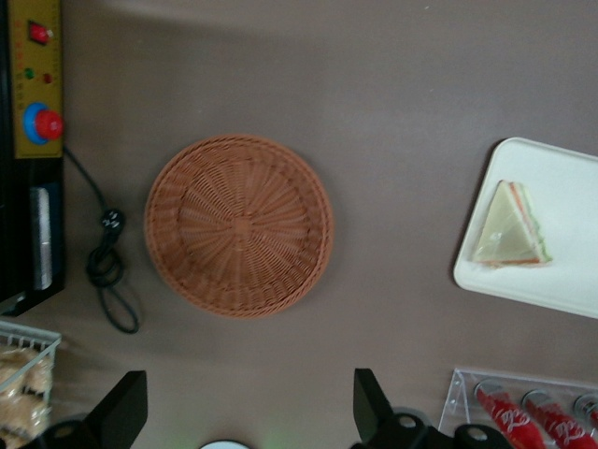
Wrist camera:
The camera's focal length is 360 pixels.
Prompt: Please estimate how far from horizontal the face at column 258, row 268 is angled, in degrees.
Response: Roughly 5 degrees

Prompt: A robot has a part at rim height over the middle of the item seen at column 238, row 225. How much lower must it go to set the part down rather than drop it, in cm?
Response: Roughly 4.4 cm

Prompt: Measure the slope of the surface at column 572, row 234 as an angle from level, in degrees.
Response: Roughly 0 degrees

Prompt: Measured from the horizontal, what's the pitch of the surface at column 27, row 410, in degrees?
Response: Roughly 23 degrees

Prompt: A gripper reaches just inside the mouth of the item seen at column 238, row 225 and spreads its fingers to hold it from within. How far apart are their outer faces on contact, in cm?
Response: Roughly 27.4 cm

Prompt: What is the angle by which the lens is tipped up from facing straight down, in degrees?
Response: Roughly 12 degrees

